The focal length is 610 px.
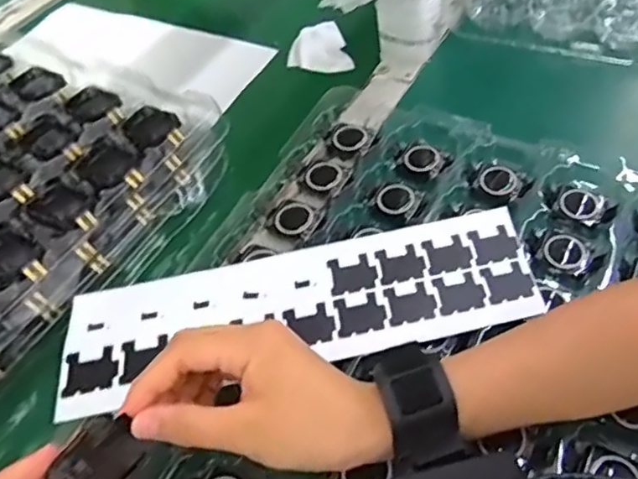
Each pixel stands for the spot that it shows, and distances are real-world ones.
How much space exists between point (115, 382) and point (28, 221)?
138mm

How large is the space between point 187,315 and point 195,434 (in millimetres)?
118

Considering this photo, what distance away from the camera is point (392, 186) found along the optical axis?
0.470 metres

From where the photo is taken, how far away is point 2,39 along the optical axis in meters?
0.610

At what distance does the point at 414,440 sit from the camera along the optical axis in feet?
0.994

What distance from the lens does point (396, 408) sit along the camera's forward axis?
30.2 centimetres

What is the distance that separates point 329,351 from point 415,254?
89mm

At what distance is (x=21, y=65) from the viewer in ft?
1.907

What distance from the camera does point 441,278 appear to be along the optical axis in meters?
0.401

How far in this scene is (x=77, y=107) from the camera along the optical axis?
52.7 cm

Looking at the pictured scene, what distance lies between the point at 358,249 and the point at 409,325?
0.067 metres

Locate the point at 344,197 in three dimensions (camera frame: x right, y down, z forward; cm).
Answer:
(2.1, -3.2, 46.3)

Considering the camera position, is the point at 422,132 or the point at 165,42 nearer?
the point at 422,132

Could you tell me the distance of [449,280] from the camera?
0.400m

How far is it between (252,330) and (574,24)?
1.445 feet

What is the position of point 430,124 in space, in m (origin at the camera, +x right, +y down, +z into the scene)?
(0.093, -0.096, 0.494)

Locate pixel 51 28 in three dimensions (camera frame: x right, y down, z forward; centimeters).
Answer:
(-28.8, -23.3, 70.6)

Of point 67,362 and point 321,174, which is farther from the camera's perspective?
point 321,174

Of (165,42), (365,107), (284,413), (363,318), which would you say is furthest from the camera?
(165,42)

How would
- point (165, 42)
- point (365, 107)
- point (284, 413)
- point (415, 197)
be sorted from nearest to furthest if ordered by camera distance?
1. point (284, 413)
2. point (415, 197)
3. point (365, 107)
4. point (165, 42)

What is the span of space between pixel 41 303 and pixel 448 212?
0.934ft

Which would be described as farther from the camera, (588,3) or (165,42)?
(165,42)

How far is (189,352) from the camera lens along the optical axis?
31.7cm
